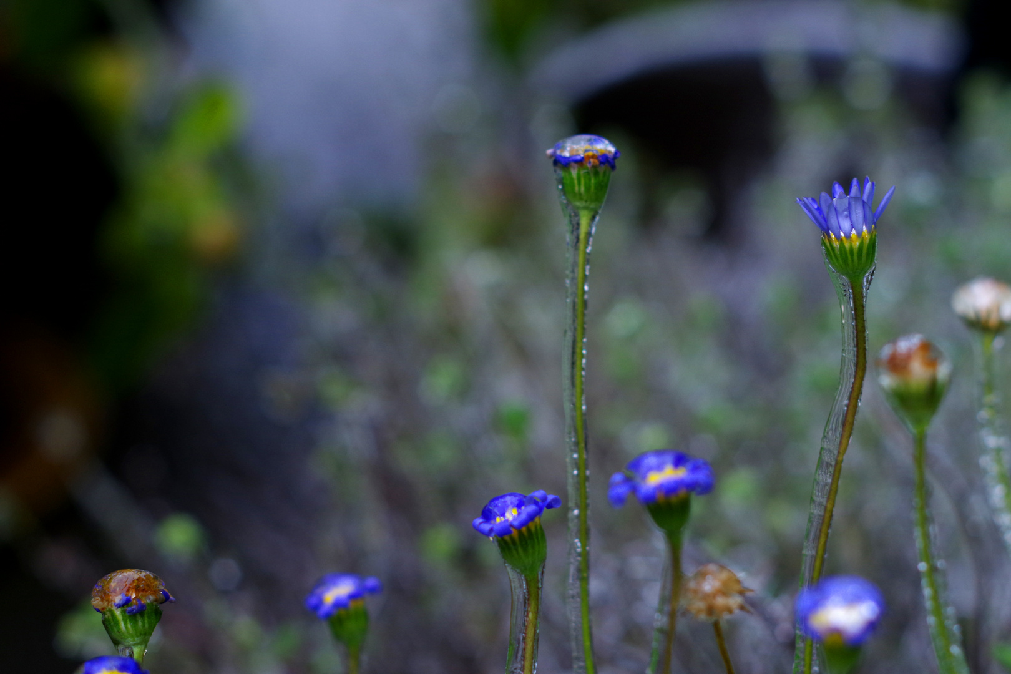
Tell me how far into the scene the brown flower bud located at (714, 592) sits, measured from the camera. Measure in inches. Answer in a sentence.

The depth is 8.2in.

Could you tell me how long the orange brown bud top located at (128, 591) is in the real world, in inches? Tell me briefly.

About 0.4in.

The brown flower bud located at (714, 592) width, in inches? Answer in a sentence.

My estimate is 0.4in.

